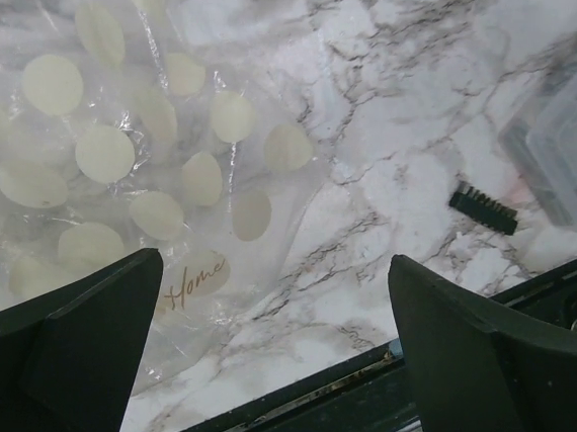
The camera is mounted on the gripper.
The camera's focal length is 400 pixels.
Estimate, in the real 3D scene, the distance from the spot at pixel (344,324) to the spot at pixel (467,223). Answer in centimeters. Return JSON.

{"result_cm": 14.1}

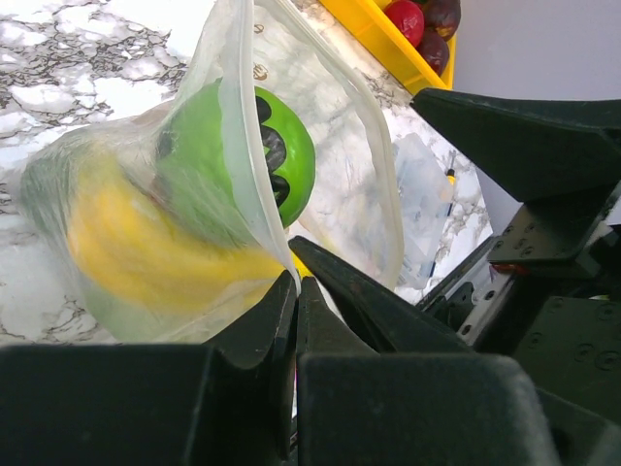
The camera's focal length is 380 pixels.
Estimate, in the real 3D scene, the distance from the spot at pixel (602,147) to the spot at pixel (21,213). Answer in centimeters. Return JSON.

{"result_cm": 34.8}

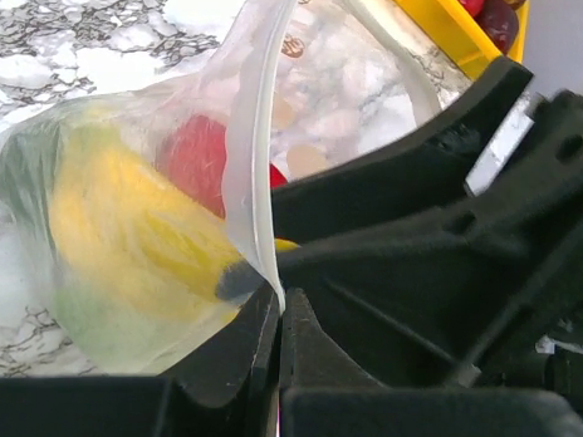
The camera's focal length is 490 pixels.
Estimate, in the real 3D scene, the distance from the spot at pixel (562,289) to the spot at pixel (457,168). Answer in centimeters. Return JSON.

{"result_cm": 6.7}

